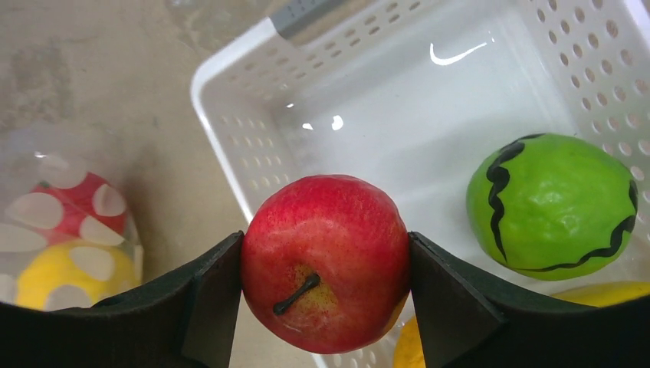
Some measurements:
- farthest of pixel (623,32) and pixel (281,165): Pixel (281,165).
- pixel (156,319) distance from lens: 0.071 metres.
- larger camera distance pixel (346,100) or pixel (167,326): Pixel (346,100).
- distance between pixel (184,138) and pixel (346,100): 0.149 metres.
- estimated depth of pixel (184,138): 0.294 metres.
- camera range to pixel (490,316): 0.072 metres.
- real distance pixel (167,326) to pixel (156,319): 0.006 metres.
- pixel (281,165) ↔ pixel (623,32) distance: 0.200 metres.
